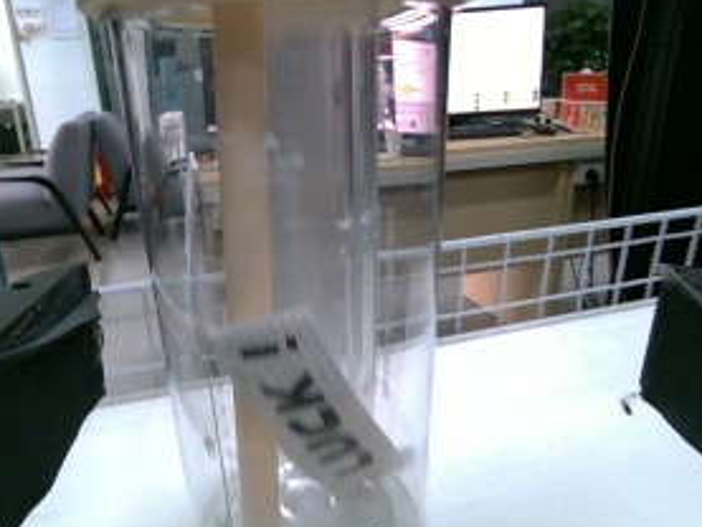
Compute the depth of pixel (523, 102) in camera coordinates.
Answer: 193.4cm, roughly.
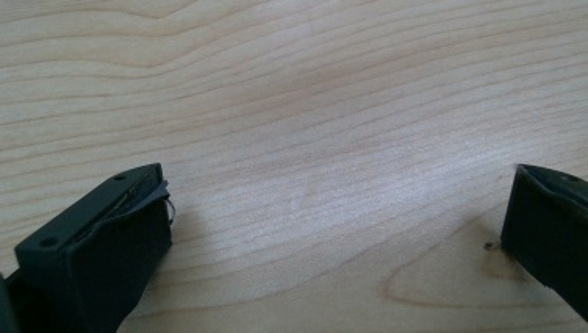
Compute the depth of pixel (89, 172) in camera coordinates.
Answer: 12.8cm, roughly.
